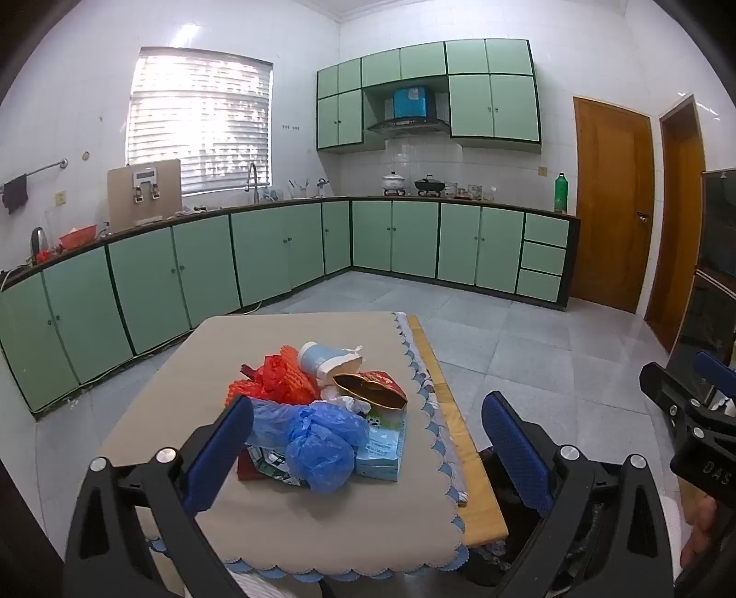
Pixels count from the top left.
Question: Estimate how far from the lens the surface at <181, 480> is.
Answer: 58 mm

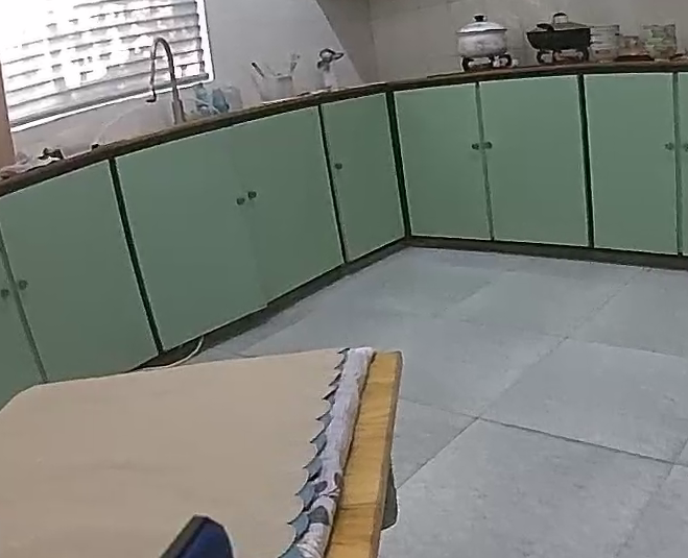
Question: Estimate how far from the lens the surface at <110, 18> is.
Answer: 2373 mm

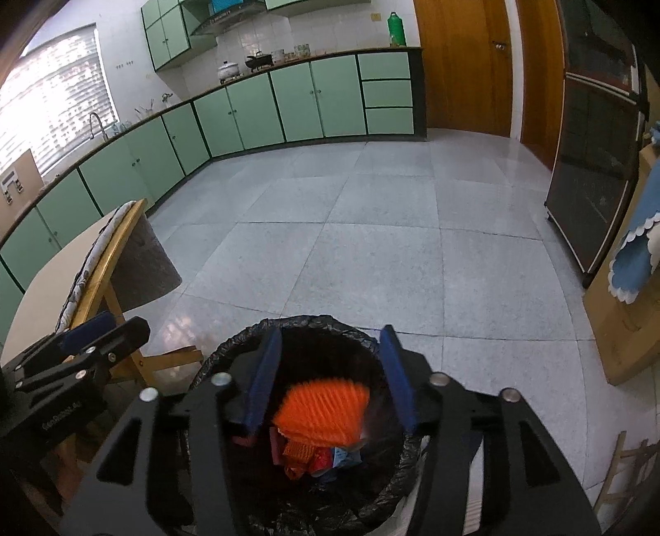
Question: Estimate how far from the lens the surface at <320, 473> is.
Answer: 364 mm

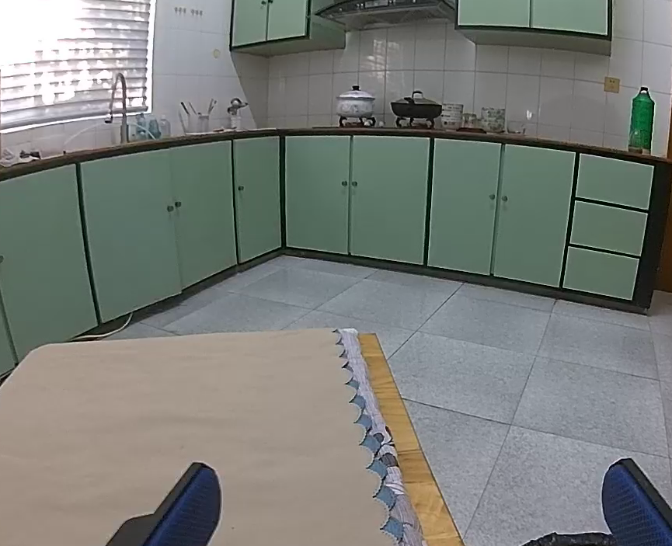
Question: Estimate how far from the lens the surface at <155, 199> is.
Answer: 2026 mm

